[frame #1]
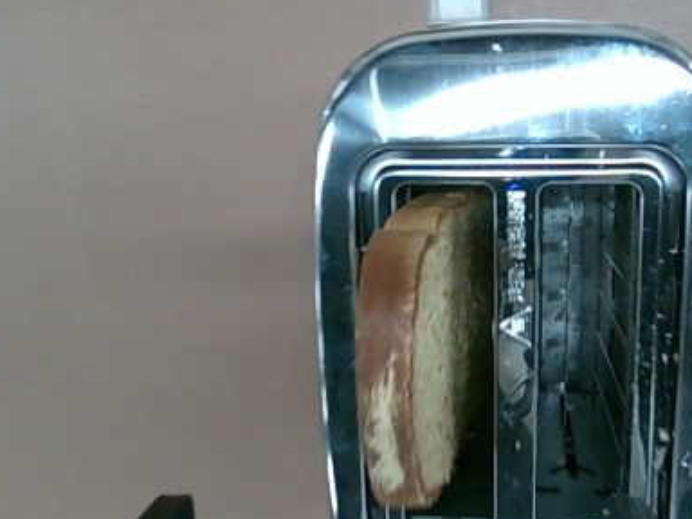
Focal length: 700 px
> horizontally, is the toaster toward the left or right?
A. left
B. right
B
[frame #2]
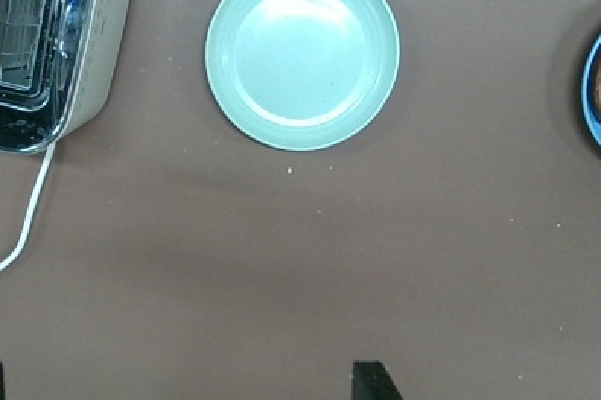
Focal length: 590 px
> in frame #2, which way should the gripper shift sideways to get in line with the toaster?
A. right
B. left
B
